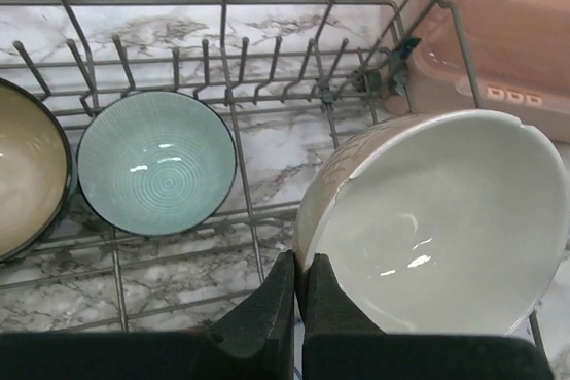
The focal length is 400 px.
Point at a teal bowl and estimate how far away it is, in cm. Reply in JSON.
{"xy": [157, 156], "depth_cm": 32.9}
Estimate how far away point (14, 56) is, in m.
0.355
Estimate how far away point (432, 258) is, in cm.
19.3
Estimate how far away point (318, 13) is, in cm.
44.4
